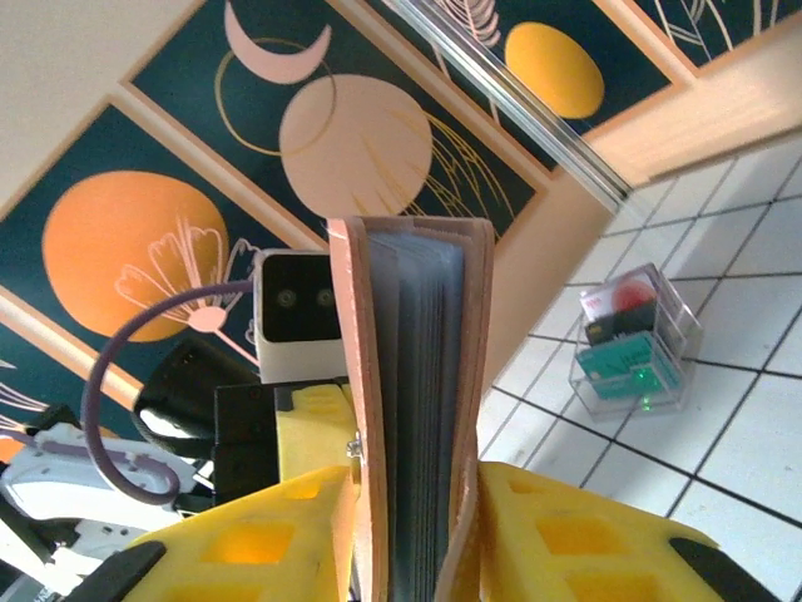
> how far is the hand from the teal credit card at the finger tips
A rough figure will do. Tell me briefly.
17 inches in a straight line.
